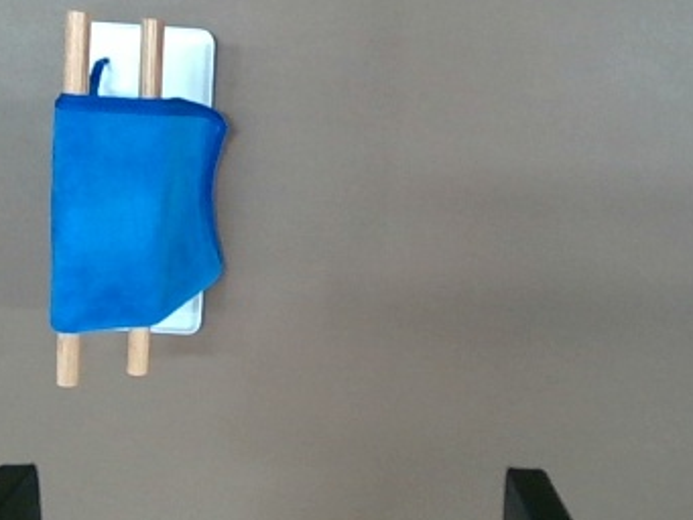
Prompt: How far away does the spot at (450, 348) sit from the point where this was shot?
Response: 665 millimeters

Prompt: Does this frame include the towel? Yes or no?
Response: Yes

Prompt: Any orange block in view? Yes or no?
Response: No

